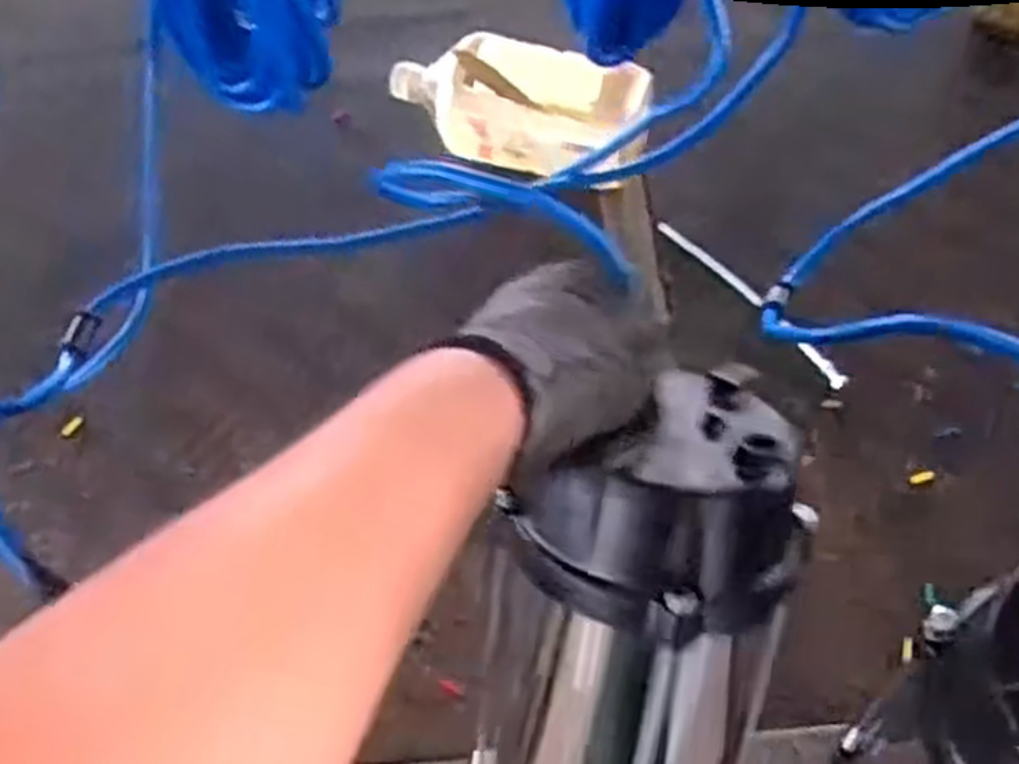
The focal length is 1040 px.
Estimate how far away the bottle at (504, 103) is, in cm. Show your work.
Opposite edges: (391, 67), (634, 120)
Physical span ≈ 20.0 cm
Span in pixels = sqrt((634 - 391)^2 + (120 - 67)^2) = 249 px
Distance from the camera = focal length * physical span / span in pixels = 1040 * 20.0 / 249 = 83.5 cm
